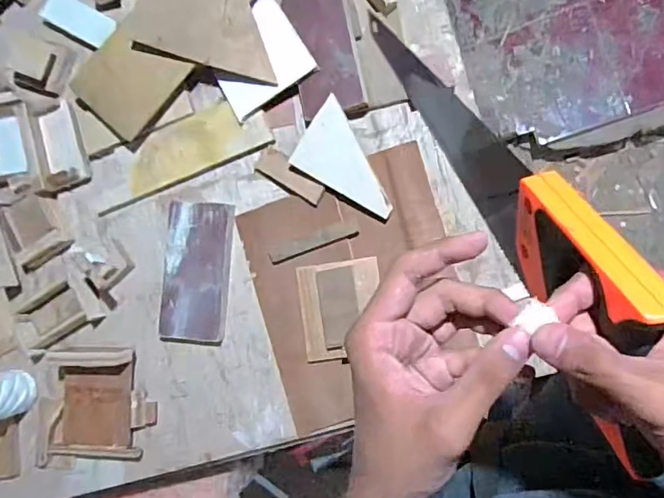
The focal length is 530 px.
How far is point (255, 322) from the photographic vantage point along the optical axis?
0.78 metres

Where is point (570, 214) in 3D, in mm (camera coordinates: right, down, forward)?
(131, -19, 275)

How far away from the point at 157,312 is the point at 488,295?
0.62 meters

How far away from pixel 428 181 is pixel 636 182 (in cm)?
84.6

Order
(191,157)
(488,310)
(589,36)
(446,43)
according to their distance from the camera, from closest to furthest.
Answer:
(488,310), (446,43), (191,157), (589,36)

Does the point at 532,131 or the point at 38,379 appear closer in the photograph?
the point at 38,379

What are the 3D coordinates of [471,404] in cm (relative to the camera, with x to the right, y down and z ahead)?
(6.6, 7.3, 24.4)

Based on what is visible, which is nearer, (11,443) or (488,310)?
(488,310)

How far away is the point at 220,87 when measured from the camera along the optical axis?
2.550ft

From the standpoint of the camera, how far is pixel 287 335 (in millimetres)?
762

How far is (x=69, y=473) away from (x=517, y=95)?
3.836ft

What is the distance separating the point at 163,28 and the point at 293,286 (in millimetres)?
413

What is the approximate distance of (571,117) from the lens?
3.943 feet

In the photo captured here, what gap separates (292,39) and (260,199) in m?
0.23

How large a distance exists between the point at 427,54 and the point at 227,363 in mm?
518

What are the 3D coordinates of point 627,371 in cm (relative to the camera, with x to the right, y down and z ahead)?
(13.5, 5.6, 22.9)

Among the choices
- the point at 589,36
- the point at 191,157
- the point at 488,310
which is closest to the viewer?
the point at 488,310

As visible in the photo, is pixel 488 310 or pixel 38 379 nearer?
pixel 488 310

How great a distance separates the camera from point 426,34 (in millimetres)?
725

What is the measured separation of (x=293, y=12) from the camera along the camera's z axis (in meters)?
0.76

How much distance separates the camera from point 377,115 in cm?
73.9

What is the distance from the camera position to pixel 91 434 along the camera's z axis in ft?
2.68

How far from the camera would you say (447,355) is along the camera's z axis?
0.30 m
